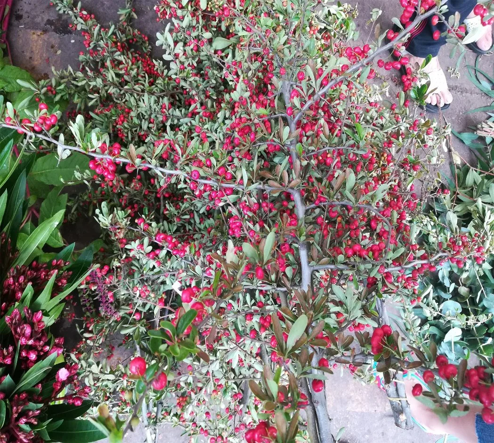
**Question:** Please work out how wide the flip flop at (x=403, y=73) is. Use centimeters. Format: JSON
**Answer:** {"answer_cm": 10.8}

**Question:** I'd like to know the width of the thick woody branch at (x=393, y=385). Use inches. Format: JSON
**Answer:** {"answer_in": 1.4}

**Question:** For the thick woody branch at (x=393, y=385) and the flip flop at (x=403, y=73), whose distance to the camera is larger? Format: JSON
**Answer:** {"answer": "flip flop"}

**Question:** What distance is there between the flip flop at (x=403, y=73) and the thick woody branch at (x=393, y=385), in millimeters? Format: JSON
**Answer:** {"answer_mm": 801}

